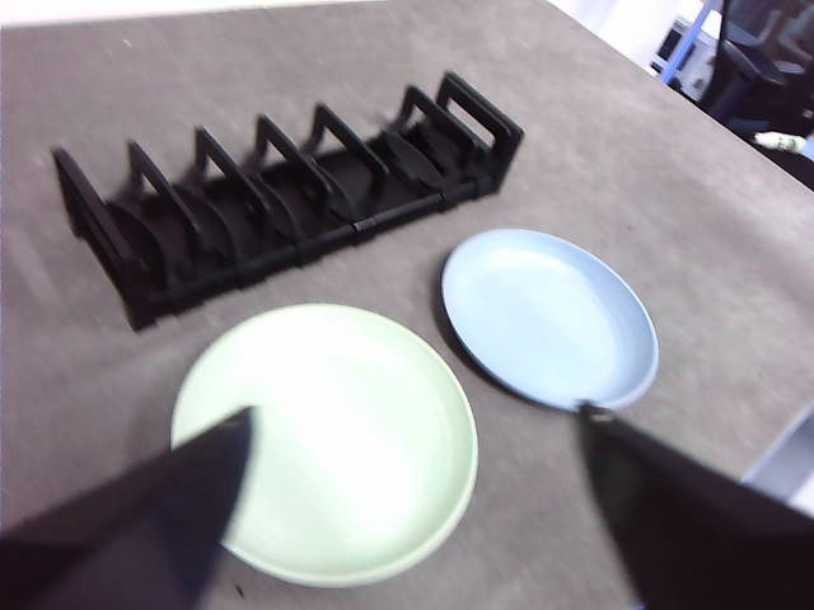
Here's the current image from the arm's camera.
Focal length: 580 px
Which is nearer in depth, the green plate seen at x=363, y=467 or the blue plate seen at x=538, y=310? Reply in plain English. The green plate seen at x=363, y=467 and the blue plate seen at x=538, y=310 differ in depth, and the closer of them is the green plate.
